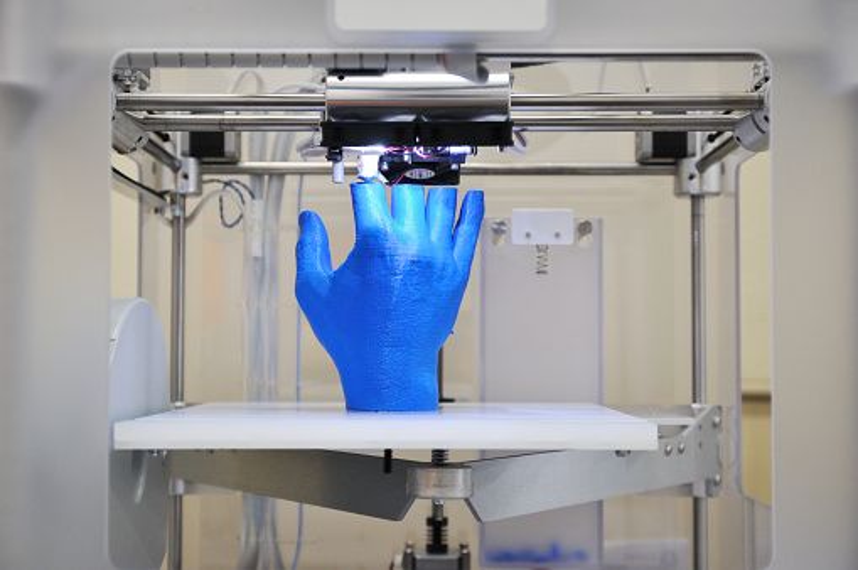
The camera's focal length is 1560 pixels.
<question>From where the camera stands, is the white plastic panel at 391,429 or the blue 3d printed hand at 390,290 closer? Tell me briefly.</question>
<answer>The white plastic panel, it seems.</answer>
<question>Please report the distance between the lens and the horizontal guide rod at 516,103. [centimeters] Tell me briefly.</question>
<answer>The camera is 103.2 centimeters from the horizontal guide rod at 516,103.</answer>
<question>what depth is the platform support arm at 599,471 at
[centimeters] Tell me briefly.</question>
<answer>Roughly 107.7 centimeters from the viewpoint.</answer>
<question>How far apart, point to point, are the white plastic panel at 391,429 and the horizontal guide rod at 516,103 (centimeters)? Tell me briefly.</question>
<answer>26.7 centimeters or so.</answer>
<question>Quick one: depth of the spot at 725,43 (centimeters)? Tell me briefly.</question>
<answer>86.7 centimeters from the camera.</answer>
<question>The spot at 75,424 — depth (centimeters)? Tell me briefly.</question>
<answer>That's 85.9 centimeters.</answer>
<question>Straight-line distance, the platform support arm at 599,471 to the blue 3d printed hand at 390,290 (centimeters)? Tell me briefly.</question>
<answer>About 19.8 centimeters apart.</answer>
